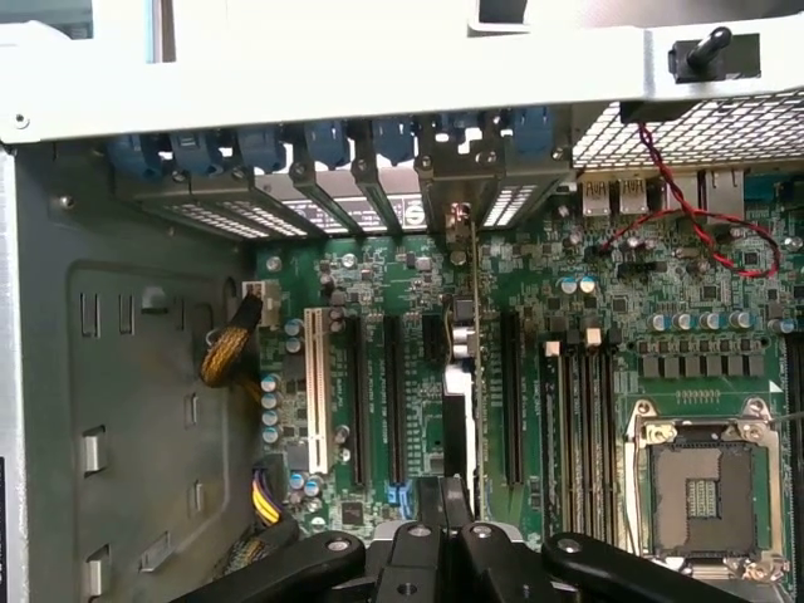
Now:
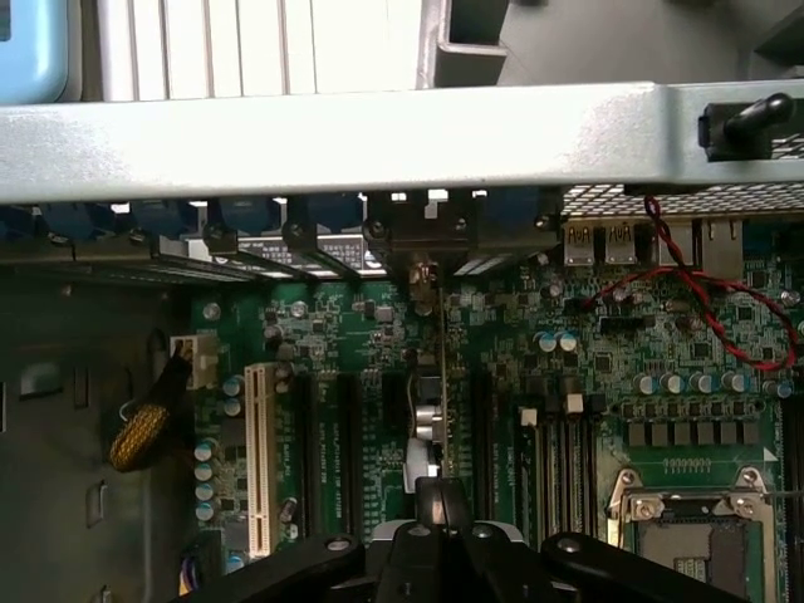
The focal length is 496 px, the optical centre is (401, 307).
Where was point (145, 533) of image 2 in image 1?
[223, 446]
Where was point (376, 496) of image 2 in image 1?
[417, 424]
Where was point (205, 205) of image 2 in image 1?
[291, 146]
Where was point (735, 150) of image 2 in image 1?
[695, 73]
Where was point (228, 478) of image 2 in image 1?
[289, 408]
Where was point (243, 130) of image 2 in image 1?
[336, 72]
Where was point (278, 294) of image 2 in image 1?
[330, 248]
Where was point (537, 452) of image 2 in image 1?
[559, 384]
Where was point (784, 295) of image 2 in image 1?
[787, 242]
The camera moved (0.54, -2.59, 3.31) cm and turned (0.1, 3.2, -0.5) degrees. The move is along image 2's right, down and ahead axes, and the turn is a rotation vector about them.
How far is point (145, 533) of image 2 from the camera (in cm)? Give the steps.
Match in image 1: (223, 446)
Lens distortion: small
Corrected for the turn = (223, 446) rotated by (-0.1, -3.2, 0.5) degrees = (190, 448)
Shift in y = 448 - 533 = -85 px
Pixels from centre = 448 - 307 = 141 px
Depth = (focal length * move down - pixels from centre * move ahead) / shift = (496 * (-2.59) - 141 * 3.31) / (-85) = (-1284.64 - 466.71) / (-85) = -1751.35 / (-85) = 20.6 cm
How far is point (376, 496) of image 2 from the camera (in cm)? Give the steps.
Match in image 1: (417, 424)
Lens distortion: small
Corrected for the turn = (417, 424) rotated by (-0.1, -3.2, 0.5) degrees = (388, 425)
Shift in y = 425 - 496 = -71 px
Pixels from centre = 425 - 307 = 118 px
Depth = (focal length * move down - pixels from centre * move ahead) / shift = (496 * (-2.59) - 118 * 3.31) / (-71) = (-1284.64 - 390.58) / (-71) = -1675.22 / (-71) = 23.6 cm
